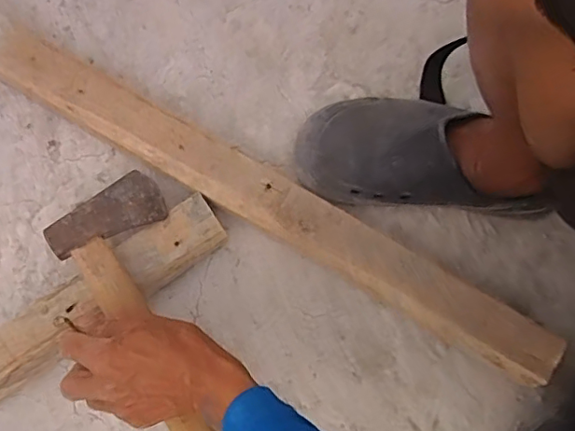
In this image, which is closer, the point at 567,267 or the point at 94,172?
the point at 94,172

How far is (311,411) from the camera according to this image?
0.538 m

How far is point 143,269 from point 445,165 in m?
0.305

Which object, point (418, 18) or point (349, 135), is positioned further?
point (418, 18)

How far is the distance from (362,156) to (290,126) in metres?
0.094

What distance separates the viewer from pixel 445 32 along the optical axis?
651 millimetres

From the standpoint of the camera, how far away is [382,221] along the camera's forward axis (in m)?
0.594

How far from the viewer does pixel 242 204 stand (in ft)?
1.769

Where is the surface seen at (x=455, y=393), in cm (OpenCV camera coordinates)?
(16.4, 17.8, 56.3)

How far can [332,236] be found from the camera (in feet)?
1.777

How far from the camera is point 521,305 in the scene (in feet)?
1.951

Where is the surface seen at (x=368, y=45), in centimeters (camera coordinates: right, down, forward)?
(8.8, -19.3, 64.2)

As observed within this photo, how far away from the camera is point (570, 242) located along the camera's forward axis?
619 millimetres

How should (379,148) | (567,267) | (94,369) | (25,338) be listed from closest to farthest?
(94,369), (25,338), (379,148), (567,267)

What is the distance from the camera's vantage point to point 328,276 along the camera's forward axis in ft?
1.874

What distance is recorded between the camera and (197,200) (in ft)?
1.766

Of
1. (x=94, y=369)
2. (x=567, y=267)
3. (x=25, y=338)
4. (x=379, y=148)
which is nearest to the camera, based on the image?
(x=94, y=369)

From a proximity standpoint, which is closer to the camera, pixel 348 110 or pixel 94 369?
pixel 94 369

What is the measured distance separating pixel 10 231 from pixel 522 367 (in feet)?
1.706

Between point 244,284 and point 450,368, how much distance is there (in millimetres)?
224

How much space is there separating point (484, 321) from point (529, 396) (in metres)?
0.104

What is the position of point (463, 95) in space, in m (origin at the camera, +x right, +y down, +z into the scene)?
(0.192, -0.133, 0.647)

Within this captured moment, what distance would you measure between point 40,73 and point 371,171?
35.2cm
